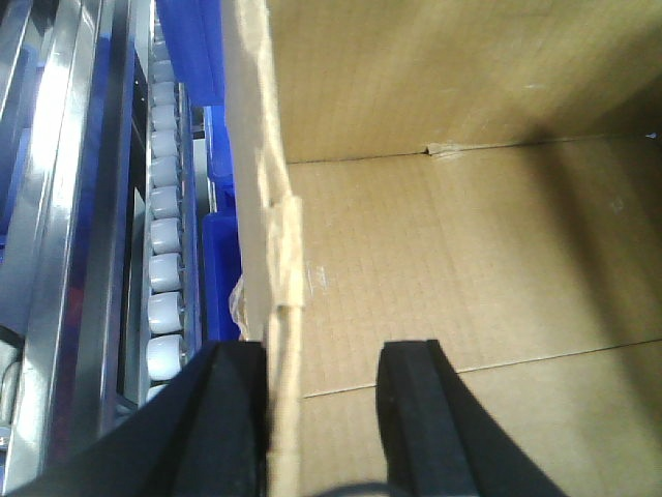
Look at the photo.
Operator: How far are the carton at (464,259) and the point at (561,175) from each other?
Robot: Approximately 109 millimeters.
Operator: depth of the point at (493,349)
Robot: Approximately 307 millimeters.
Operator: depth from camera for the carton at (464,259)
Robot: Approximately 330 millimeters.
Operator: Find the distance between the point at (311,174) and the camera.
Robot: Approximately 353 millimeters.
Operator: The point at (642,326) or the point at (233,343): which one is farther away from the camera?
Robot: The point at (642,326).
Operator: Which is the more faraway one, the point at (428,309) or the point at (561,175)?
Robot: The point at (561,175).
Operator: i need the depth for the point at (73,297)
Robot: Approximately 394 millimeters.
